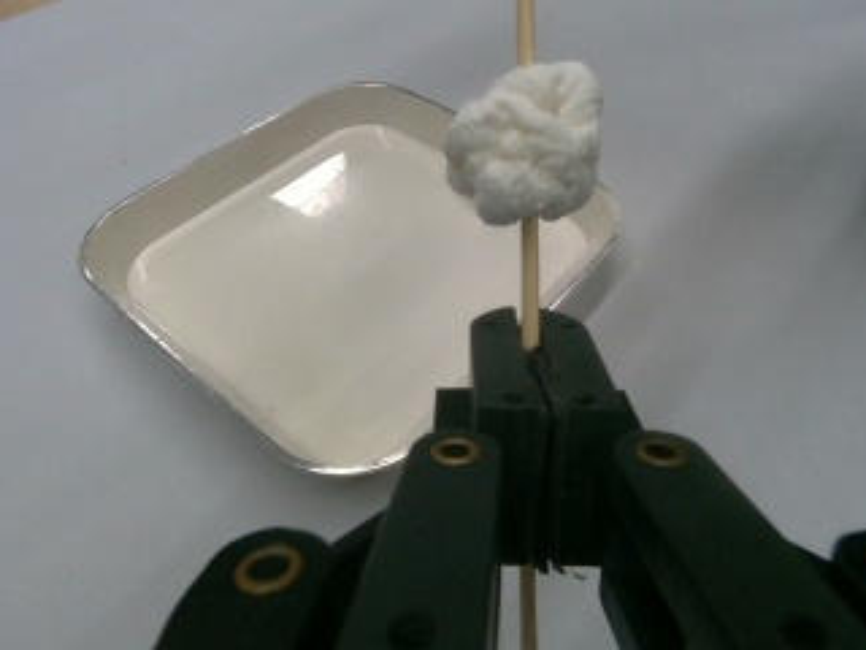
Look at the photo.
distance from camera to the fluffy white cotton wad? Reply in plain English.

Roughly 9.0 cm.

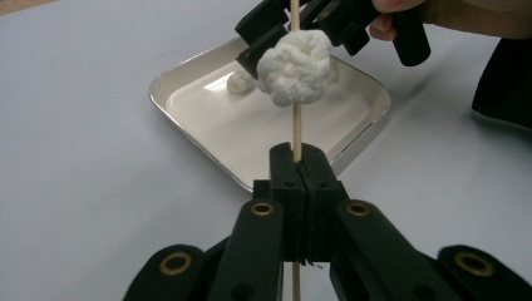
distance from camera to the fluffy white cotton wad near [294, 72]? Reply in plain English.

Roughly 9.0 cm.

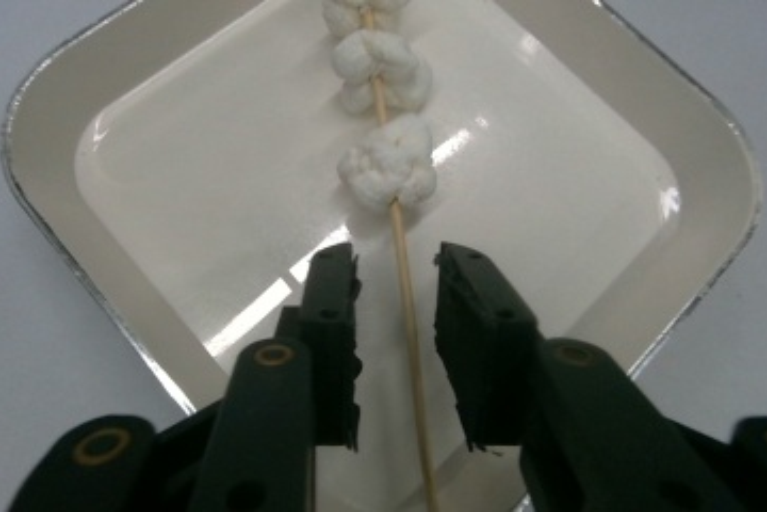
distance from camera to the fluffy white marshmallow near [386, 171]? Reply in plain English.

Roughly 9.4 cm.

